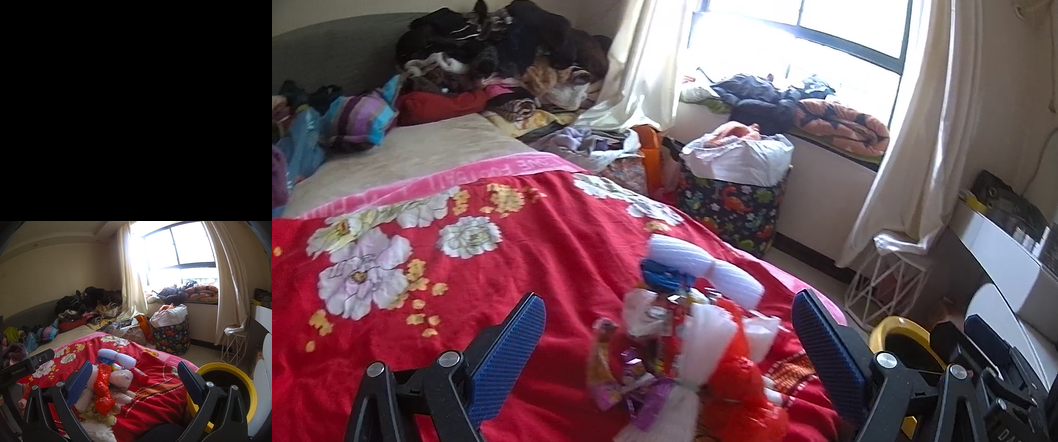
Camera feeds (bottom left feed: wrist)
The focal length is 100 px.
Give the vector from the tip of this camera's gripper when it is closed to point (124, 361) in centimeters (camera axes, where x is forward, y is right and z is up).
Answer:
(21.5, -3.9, -6.1)

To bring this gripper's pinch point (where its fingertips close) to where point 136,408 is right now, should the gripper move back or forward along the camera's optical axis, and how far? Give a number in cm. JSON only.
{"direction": "forward", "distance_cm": 9.3}

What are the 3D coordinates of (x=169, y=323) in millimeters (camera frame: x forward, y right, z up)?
(1164, 393, 113)

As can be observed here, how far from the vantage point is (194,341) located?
4.638ft

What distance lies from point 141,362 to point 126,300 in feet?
5.370

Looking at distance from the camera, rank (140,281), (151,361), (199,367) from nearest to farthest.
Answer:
(151,361), (199,367), (140,281)

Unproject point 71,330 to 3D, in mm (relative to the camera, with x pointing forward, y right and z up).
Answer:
(1310, -932, 30)

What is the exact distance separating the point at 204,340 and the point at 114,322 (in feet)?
4.819

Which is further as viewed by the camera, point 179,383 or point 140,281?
point 140,281

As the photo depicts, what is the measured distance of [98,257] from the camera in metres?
2.155

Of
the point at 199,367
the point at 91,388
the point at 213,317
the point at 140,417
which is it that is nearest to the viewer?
the point at 140,417

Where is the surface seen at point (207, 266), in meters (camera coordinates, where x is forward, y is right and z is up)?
(1.327, 1.383, 1.270)

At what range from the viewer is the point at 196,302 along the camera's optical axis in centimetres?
123.5

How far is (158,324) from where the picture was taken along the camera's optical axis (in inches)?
48.56

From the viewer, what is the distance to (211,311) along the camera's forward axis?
3.592 ft

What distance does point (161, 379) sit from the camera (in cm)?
32.1

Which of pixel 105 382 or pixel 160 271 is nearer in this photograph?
pixel 105 382

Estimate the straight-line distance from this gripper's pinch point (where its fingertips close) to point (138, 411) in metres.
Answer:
0.185

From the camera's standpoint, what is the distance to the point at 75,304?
5.179ft

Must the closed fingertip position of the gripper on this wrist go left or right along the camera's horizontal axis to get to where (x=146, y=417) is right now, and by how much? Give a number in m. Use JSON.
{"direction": "right", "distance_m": 0.027}

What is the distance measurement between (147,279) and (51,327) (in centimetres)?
241.3

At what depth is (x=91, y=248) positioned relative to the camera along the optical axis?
1958mm

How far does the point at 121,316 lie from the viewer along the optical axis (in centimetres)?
181.9

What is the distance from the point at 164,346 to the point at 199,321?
63.5cm

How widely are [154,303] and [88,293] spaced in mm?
1212

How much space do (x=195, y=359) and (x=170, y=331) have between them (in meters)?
0.488

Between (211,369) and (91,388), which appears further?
(211,369)
